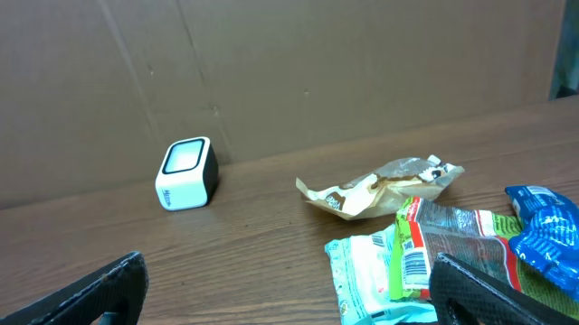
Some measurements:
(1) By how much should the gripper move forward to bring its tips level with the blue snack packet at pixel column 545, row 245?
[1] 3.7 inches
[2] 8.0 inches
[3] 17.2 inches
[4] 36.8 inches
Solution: [1]
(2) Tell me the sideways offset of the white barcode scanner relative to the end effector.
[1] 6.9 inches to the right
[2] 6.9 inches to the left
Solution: [2]
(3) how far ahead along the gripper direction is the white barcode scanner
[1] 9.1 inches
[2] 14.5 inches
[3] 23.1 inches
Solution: [2]
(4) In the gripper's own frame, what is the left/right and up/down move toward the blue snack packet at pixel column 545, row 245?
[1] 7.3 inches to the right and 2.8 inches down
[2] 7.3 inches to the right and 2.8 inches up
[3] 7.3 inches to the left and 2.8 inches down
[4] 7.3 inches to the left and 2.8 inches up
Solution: [1]
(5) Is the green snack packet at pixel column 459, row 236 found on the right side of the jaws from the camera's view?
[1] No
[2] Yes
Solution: [2]
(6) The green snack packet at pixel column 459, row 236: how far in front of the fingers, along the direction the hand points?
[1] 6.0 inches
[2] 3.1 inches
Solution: [1]
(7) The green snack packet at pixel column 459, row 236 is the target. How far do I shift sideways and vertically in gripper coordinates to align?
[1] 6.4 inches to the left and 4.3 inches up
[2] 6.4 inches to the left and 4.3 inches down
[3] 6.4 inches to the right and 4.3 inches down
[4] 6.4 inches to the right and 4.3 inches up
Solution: [3]
